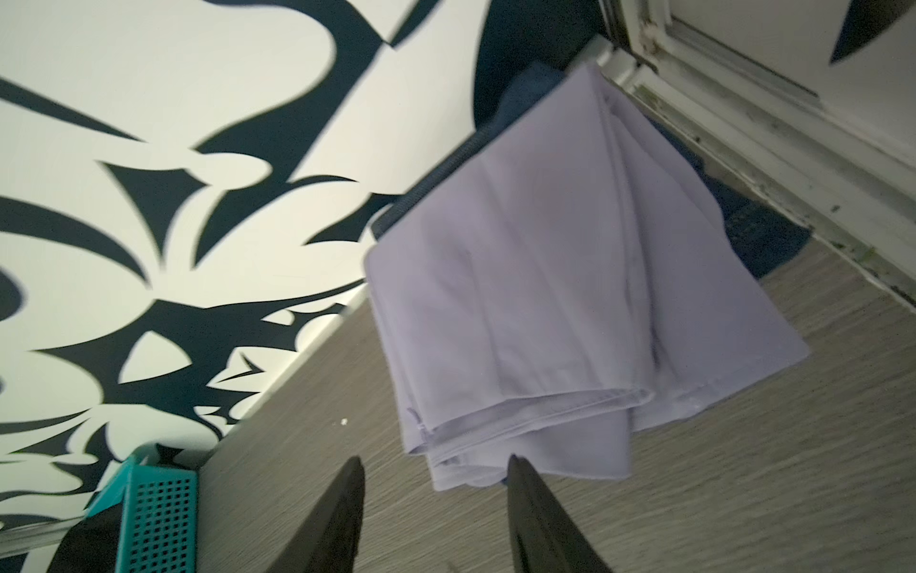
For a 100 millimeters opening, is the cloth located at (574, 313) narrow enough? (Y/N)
N.
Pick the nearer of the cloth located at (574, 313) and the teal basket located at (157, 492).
cloth
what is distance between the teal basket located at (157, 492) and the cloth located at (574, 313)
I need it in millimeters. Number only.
716
